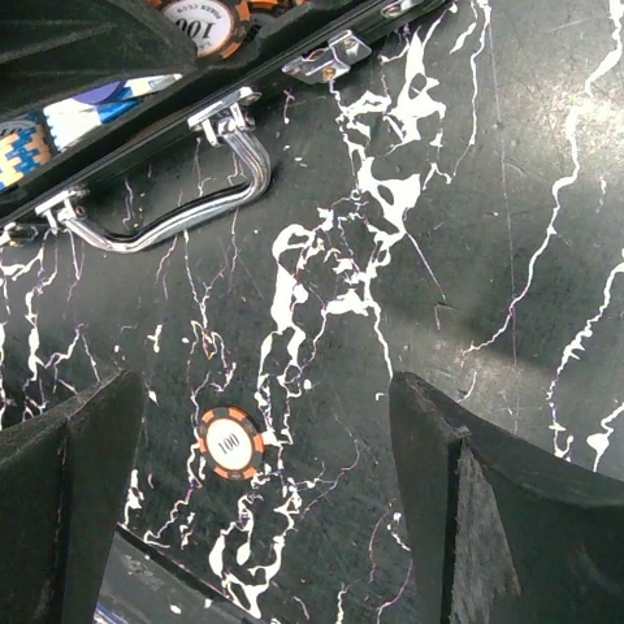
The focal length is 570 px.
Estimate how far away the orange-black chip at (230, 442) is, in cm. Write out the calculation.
Physical size ≈ 4.0 cm
Opposite edges: (209, 411), (252, 476)
Size in pixels = √((252 − 209)² + (476 − 411)²) = 78 px
Distance = focal length × physical size ÷ size in pixels = 570 × 4.0 ÷ 78 = 29.2 cm
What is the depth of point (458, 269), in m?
0.224
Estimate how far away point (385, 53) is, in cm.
22.1
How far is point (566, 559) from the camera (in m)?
0.056
